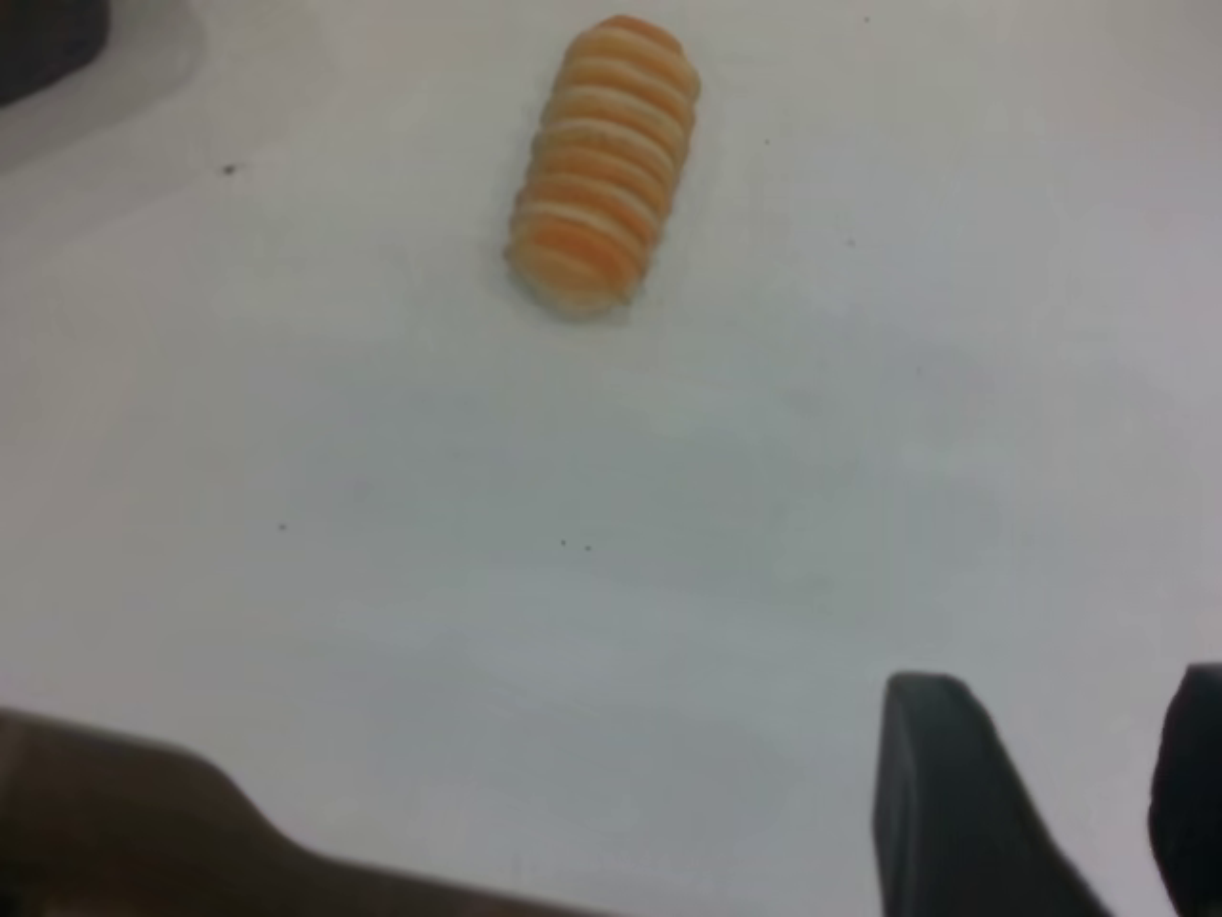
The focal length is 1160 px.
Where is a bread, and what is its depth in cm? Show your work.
Position in the image: (598, 163)
Edges: (530, 145), (676, 190)
Apparent size = sqrt((676 - 530)^2 + (190 - 145)^2) = 153 px
Actual size: about 6.6 cm
Depth = focal length * actual size / apparent size = 1160 * 6.6 / 153 = 50.0 cm
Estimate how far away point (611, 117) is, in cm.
49.2
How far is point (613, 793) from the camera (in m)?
0.414
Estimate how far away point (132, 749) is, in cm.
40.8
